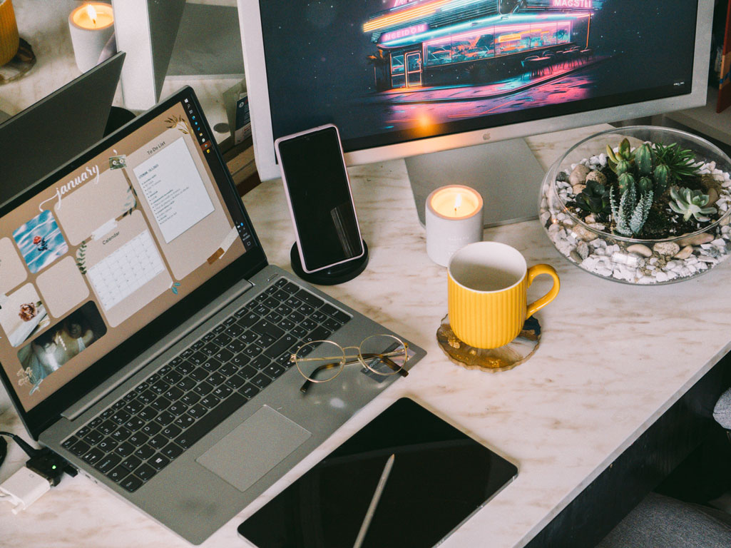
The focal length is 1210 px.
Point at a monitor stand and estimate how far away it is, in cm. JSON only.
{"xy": [485, 175], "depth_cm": 143.2}
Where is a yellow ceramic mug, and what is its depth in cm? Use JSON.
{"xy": [493, 292], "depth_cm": 117.7}
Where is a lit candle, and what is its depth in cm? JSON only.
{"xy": [452, 221], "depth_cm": 129.1}
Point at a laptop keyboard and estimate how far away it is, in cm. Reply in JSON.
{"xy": [204, 383], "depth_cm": 122.4}
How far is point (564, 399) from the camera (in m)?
1.196
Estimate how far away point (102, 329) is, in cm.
121.3
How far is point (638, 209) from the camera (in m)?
1.240
